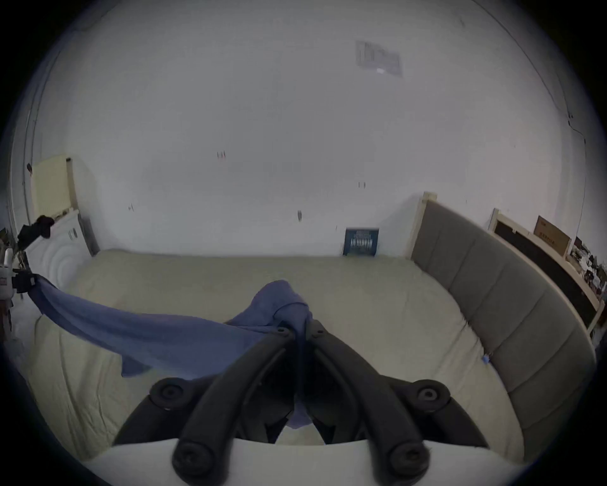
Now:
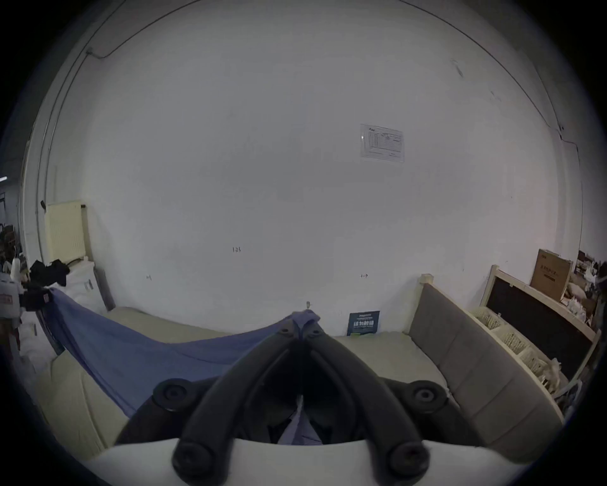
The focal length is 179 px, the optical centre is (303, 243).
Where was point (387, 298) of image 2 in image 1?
[386, 215]
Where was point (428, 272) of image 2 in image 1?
[431, 190]
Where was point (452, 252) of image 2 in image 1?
[454, 179]
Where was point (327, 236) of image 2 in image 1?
[320, 134]
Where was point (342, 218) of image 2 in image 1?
[337, 118]
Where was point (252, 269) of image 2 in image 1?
[235, 173]
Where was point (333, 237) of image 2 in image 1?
[327, 136]
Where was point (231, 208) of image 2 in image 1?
[217, 109]
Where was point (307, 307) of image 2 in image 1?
[296, 217]
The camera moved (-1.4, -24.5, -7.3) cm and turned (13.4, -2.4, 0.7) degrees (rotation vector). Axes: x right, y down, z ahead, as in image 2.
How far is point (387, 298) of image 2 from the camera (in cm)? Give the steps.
In image 1: (386, 215)
Lens distortion: too large to triangulate
Estimated depth: about 86.7 cm
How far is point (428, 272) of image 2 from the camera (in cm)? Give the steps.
In image 1: (431, 190)
Lens distortion: too large to triangulate
Estimated depth: about 83.9 cm
